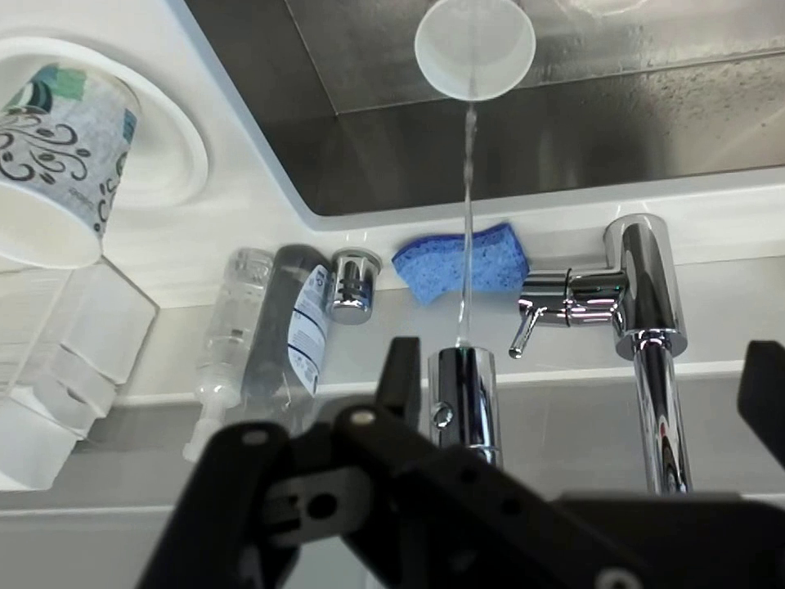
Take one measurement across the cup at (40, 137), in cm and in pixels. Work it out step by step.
Physical size: about 12.6 cm
Endpoints: (7, 257), (61, 64)
Size in pixels = sqrt((61 - 7)^2 + (257 - 64)^2) = 200 px
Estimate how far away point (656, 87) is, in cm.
54.8
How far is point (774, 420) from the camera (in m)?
0.142
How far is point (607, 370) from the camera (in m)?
0.495
